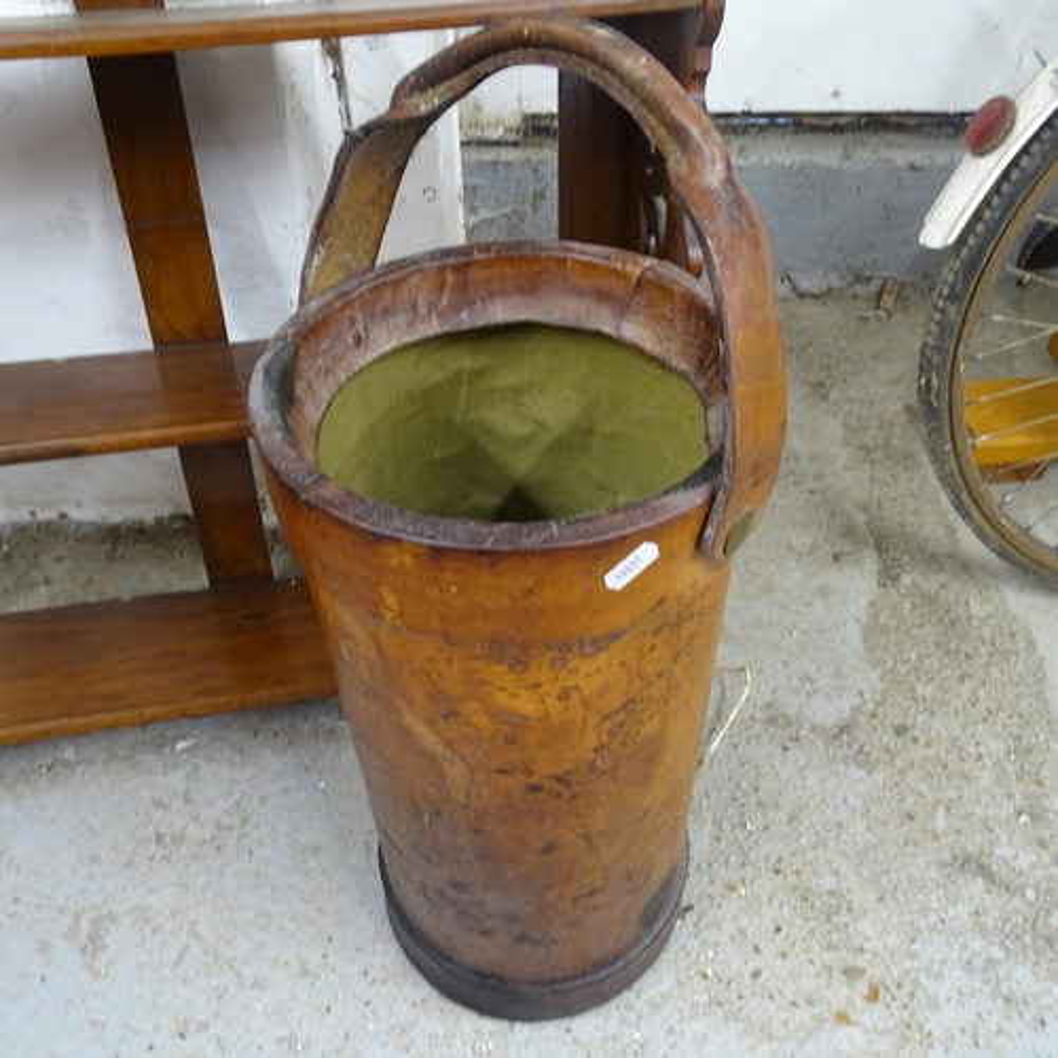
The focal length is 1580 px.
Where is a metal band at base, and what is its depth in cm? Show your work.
Position in the image: (534, 993)
Opposite edges: (420, 972), (659, 955)
Apparent size = sqrt((659 - 420)^2 + (972 - 955)^2) = 240 px
Physical size: about 19.4 cm
Depth = focal length * physical size / apparent size = 1580 * 19.4 / 240 = 127.7 cm
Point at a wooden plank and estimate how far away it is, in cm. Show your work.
Position in the image: (178, 280)
Opposite edges: (106, 1), (242, 576)
Apparent size = sqrt((242 - 106)^2 + (576 - 1)^2) = 591 px
Physical size: about 51.7 cm
Depth = focal length * physical size / apparent size = 1580 * 51.7 / 591 = 138.2 cm
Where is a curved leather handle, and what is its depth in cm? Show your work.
Position in the image: (686, 176)
Opposite edges: (415, 70), (783, 375)
Apparent size = sqrt((783 - 415)^2 + (375 - 70)^2) = 478 px
Physical size: about 29.2 cm
Depth = focal length * physical size / apparent size = 1580 * 29.2 / 478 = 96.5 cm
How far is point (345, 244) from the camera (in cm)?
118.8
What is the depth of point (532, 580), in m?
0.96
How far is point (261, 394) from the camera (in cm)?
104.6
